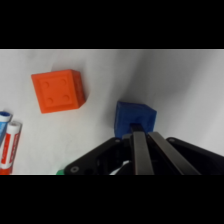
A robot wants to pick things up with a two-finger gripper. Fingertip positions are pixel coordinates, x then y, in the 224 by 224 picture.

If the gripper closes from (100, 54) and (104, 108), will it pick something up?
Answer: No

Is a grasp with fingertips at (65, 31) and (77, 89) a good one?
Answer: No

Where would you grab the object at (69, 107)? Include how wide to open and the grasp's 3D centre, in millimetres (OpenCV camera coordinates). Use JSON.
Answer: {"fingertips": [[58, 117], [69, 62]], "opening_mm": 90, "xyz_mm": [-78, -36, 194]}

